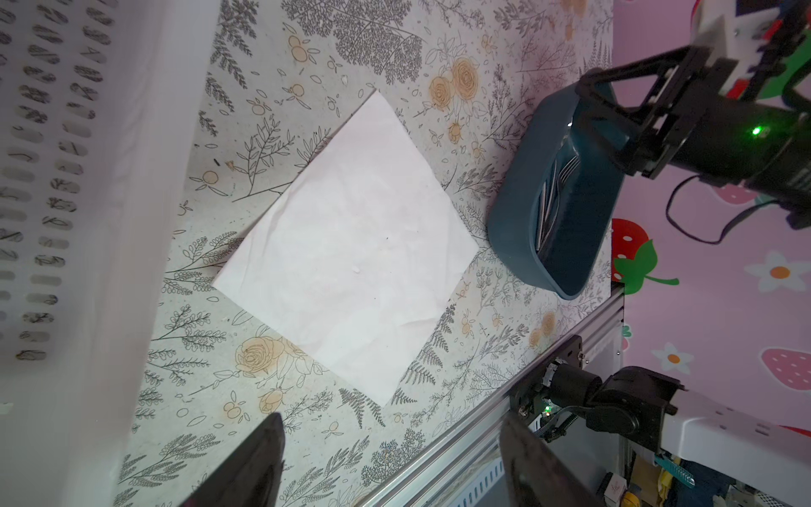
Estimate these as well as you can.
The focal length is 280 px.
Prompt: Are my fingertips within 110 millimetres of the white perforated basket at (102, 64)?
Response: No.

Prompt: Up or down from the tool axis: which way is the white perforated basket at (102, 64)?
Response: up

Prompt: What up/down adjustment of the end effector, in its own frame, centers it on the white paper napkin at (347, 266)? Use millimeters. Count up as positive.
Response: -25

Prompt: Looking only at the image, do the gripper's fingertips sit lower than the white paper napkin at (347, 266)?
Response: Yes.

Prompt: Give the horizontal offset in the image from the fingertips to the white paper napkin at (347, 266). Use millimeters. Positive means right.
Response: -38

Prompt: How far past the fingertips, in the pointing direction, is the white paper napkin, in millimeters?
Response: 163

